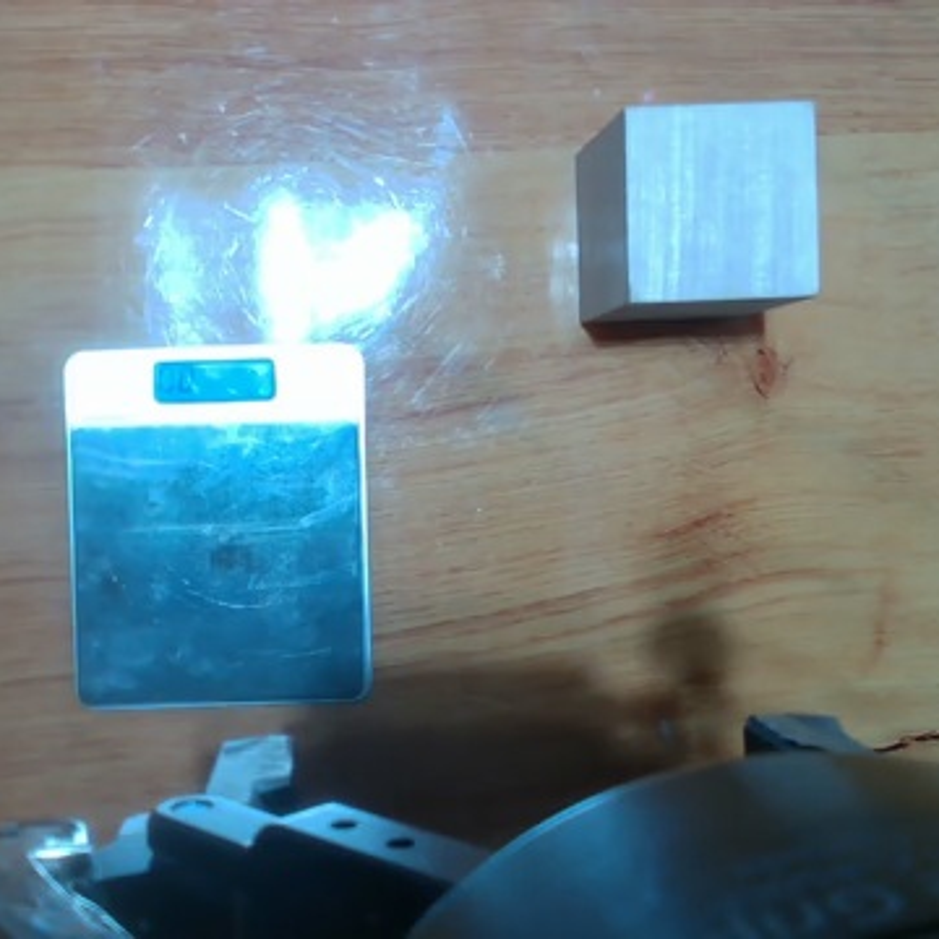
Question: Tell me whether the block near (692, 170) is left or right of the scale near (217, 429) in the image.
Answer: right

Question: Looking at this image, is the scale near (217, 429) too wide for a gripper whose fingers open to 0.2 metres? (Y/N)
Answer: N

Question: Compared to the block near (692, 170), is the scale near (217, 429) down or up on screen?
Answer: down

